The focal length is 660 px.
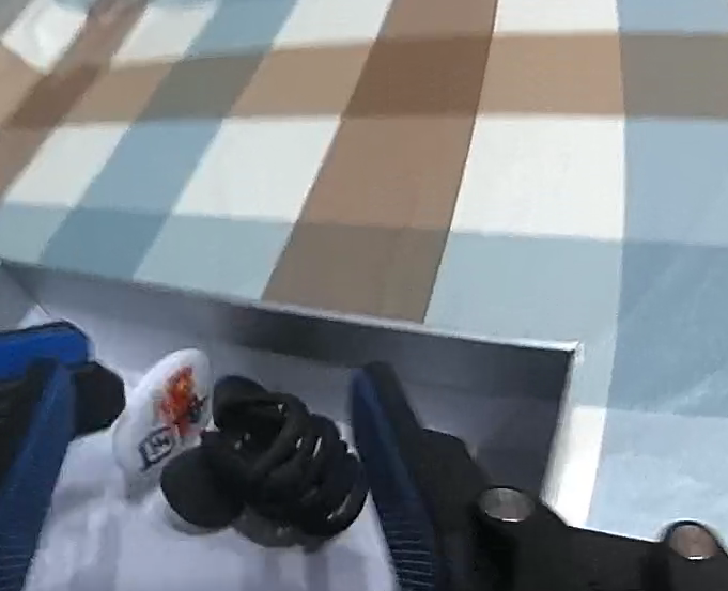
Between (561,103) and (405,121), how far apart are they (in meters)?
0.07

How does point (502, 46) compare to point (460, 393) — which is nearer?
point (460, 393)

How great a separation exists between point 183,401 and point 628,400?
130mm

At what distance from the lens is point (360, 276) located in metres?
0.24

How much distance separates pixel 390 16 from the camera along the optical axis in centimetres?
33.9

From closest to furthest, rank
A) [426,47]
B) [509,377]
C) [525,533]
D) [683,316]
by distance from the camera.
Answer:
1. [525,533]
2. [509,377]
3. [683,316]
4. [426,47]

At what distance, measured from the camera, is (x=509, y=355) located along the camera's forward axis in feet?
0.45

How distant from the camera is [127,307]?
18.6 cm

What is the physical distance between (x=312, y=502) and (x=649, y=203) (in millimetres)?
156

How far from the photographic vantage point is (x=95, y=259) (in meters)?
0.28

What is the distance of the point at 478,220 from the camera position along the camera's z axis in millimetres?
240

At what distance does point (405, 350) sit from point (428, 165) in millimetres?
131

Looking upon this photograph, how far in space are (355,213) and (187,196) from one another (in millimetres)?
85

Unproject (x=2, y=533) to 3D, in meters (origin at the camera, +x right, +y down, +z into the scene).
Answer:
(-0.044, 0.033, 0.072)

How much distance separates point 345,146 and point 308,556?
174mm

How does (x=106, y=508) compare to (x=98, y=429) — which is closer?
(x=98, y=429)

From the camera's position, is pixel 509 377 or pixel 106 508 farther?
pixel 106 508

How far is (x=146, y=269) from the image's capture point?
0.27m

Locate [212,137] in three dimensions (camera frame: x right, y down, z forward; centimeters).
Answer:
(-7.4, -7.8, 31.3)

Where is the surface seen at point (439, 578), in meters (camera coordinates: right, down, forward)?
(0.011, 0.035, 0.077)

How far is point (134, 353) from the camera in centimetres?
21.0

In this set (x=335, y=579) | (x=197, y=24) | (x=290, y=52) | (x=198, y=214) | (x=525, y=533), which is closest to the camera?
(x=525, y=533)

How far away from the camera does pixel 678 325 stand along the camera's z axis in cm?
19.4
